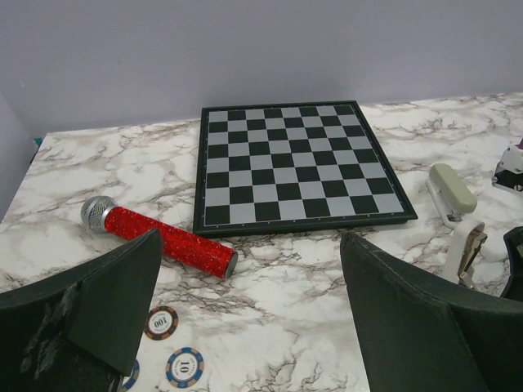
Question: From the jaws, how far left or right is the stapler at (454, 202), in inches? Round it.
Answer: 11 in right.

Question: What's the lateral misalignment of the red glitter microphone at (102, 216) relative to the jaws, in inches? Round it.
Answer: 8 in left.

Question: How far does the hand have to reach forward to get level with the red glitter microphone, in inches? Round it.
Answer: 7 in.

Question: Distance the end effector must still advance to draw even with the stapler at (454, 202), in inches? Round it.
Answer: 8 in.

